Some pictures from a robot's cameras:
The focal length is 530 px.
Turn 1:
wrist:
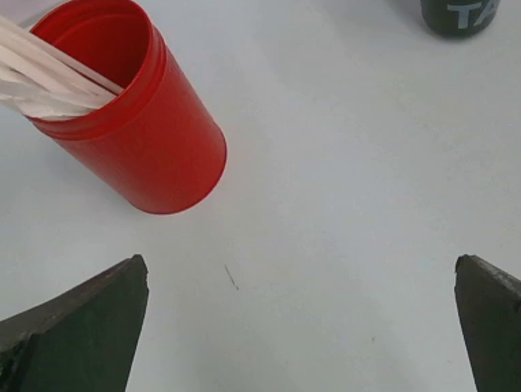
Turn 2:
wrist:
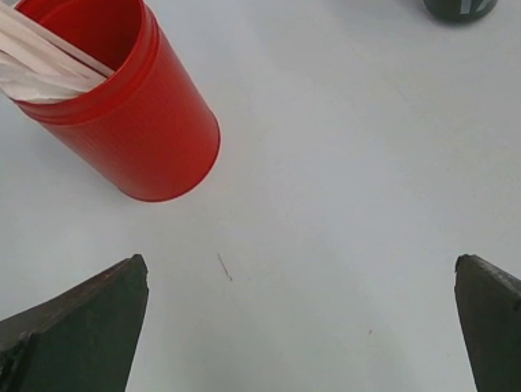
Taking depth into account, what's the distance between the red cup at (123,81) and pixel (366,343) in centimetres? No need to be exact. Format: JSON {"estimate_cm": 24}
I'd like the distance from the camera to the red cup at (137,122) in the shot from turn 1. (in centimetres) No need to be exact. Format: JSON {"estimate_cm": 36}
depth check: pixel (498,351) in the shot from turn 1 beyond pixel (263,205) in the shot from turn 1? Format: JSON {"estimate": false}
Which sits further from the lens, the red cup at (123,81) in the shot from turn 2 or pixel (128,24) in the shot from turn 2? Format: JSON {"estimate": "pixel (128,24) in the shot from turn 2"}
